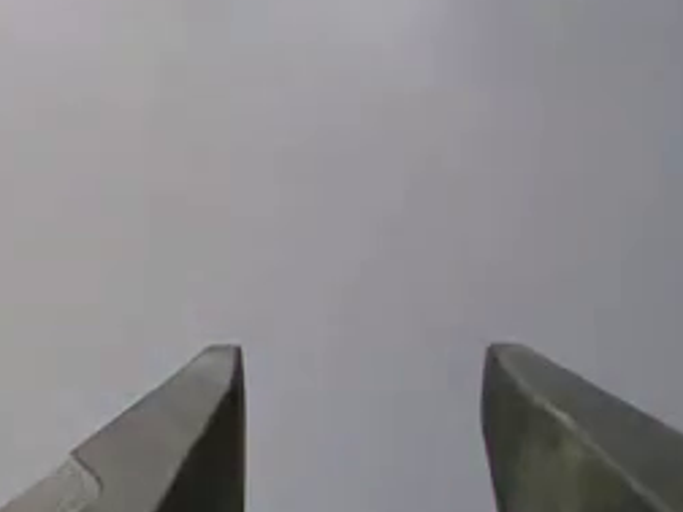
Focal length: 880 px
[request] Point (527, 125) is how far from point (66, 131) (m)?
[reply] The distance is about 0.18 m.
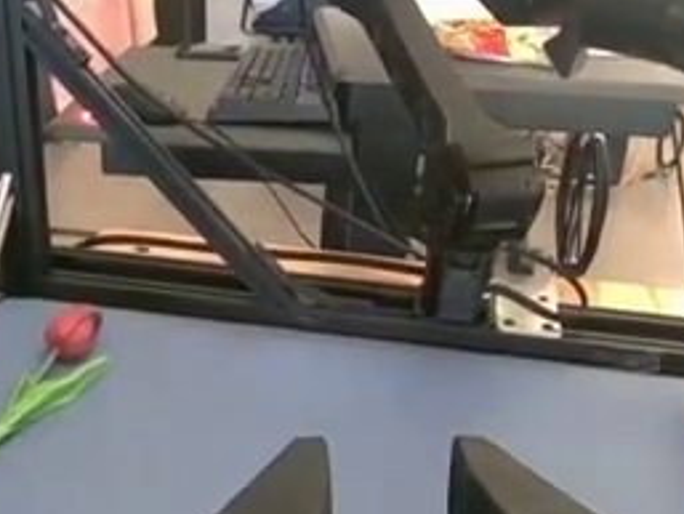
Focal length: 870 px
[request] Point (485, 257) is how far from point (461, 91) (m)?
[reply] The distance is about 0.13 m.
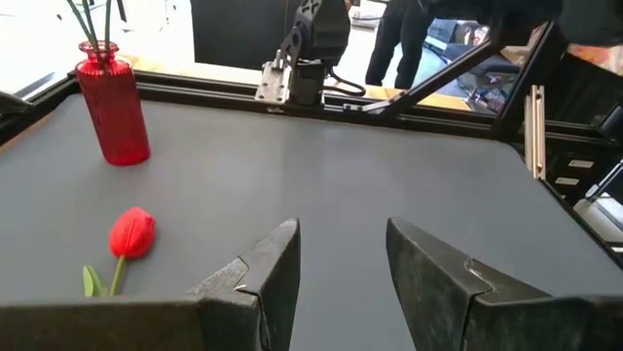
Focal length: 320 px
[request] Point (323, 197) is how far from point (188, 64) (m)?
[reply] The distance is about 0.46 m.
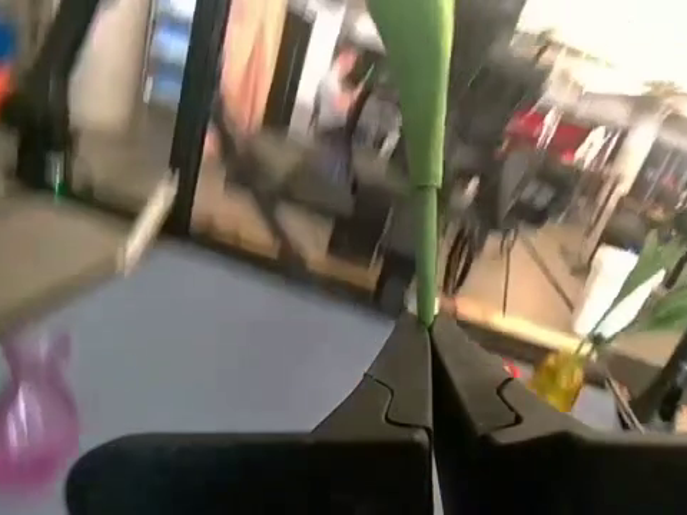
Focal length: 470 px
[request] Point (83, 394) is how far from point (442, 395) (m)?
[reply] The distance is about 0.46 m.
